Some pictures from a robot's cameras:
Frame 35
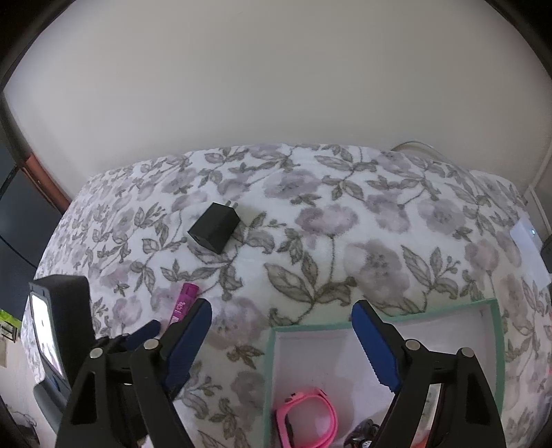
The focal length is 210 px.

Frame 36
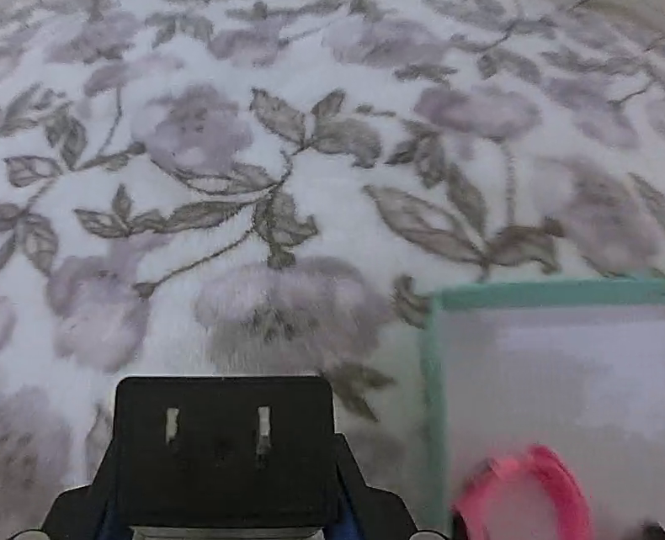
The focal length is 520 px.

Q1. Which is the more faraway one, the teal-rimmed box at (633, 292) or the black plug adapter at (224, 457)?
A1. The teal-rimmed box.

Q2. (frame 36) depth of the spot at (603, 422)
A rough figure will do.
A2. 184 mm.

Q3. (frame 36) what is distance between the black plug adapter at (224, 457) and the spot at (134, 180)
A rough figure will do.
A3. 208 mm.

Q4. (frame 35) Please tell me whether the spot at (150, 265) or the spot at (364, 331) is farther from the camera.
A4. The spot at (150, 265).

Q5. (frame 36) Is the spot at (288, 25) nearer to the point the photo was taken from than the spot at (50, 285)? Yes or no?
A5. No.

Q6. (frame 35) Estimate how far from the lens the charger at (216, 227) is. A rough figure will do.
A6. 235 mm.

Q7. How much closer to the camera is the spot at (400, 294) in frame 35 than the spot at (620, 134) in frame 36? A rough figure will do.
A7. 87 mm.

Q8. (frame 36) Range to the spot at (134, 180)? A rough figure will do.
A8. 253 mm.

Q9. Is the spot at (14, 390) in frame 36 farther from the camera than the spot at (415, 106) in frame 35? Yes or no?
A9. No.

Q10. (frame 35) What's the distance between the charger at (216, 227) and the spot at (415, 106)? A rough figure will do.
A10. 362 mm.

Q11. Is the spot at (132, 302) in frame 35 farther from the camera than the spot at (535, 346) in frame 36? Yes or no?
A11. Yes.

